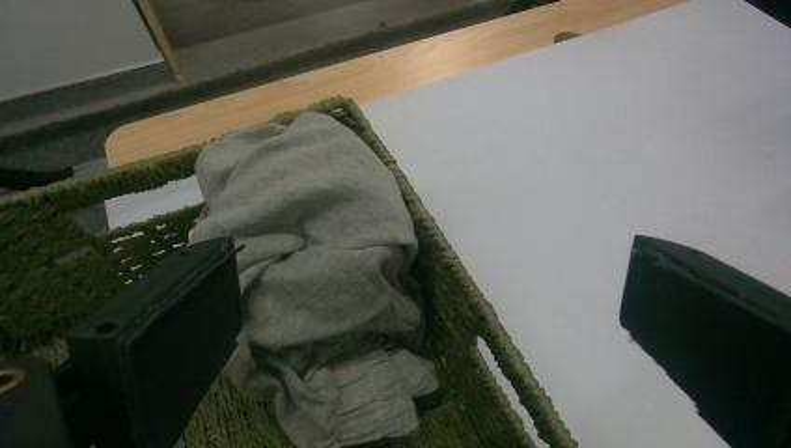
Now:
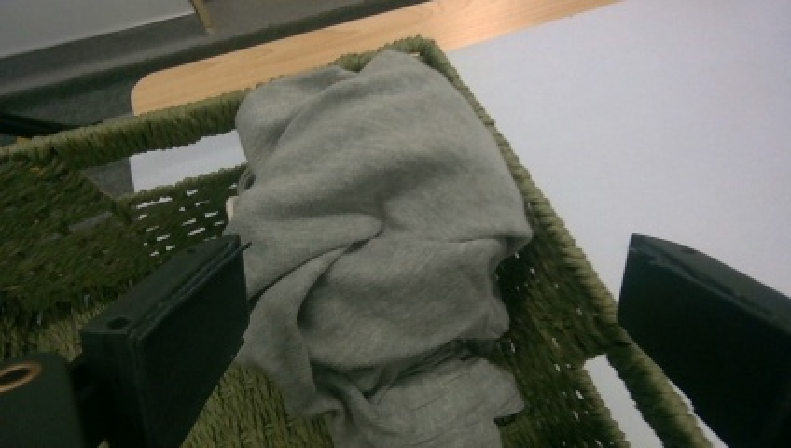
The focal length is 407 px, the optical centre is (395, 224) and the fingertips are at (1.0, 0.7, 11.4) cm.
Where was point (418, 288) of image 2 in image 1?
[327, 284]
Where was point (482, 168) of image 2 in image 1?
[371, 196]
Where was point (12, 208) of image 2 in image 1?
[8, 245]
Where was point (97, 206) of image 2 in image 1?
[80, 242]
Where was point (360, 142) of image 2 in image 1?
[282, 182]
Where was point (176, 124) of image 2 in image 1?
[146, 172]
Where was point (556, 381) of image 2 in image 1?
[463, 363]
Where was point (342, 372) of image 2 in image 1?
[274, 351]
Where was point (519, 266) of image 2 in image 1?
[427, 271]
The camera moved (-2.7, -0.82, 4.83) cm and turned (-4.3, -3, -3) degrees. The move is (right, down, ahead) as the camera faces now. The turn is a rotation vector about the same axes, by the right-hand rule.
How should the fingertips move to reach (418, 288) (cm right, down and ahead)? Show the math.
In image 1: (327, 284)
Lens distortion: small
With the camera's turn undone = (327, 284) rotated by (4.3, 3, 3) degrees = (347, 250)
Disparity in x = 347 - 418 = -71 px
Pixels from centre = 347 - 395 = -48 px
Depth = (focal length · move right - pixels from centre · move ahead) / disparity = (407 · (-2.7) - (-48) · 4.83) / (-71) = (-1098.9 - (-231.84)) / (-71) = -867.06 / (-71) = 12.2 cm
Right of the camera = (x - centre x) · depth / focal length = (418 - 395) · 12.2 / 407 = 0.7 cm
Down from the camera = (y - centre y) · depth / focal length = (288 - 224) · 12.2 / 407 = 1.9 cm
Offset = (right, down, depth) - fingertips = (0.7, 1.9, 12.2) - (1.0, 0.7, 11.4) = (-0.3, 1.2, 0.8) cm
Between the fingers? maybe
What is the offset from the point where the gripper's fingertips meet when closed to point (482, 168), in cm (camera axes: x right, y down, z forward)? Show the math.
In image 1: (371, 196)
Lens distortion: small
With the camera's turn undone = (371, 196) rotated by (4.3, 3, 3) degrees = (395, 164)
Disparity in x = 395 - 482 = -87 px
Pixels from centre = 395 - 395 = 0 px
Depth = (focal length · move right - pixels from centre · move ahead) / disparity = (407 · (-2.7) - 0 · 4.83) / (-87) = (-1098.9 - 0) / (-87) = -1098.9 / (-87) = 12.6 cm
Right of the camera = (x - centre x) · depth / focal length = (482 - 395) · 12.6 / 407 = 2.7 cm
Down from the camera = (y - centre y) · depth / focal length = (168 - 224) · 12.6 / 407 = -1.7 cm
Offset = (right, down, depth) - fingertips = (2.7, -1.7, 12.6) - (1.0, 0.7, 11.4) = (1.7, -2.4, 1.2) cm
Between the fingers? no
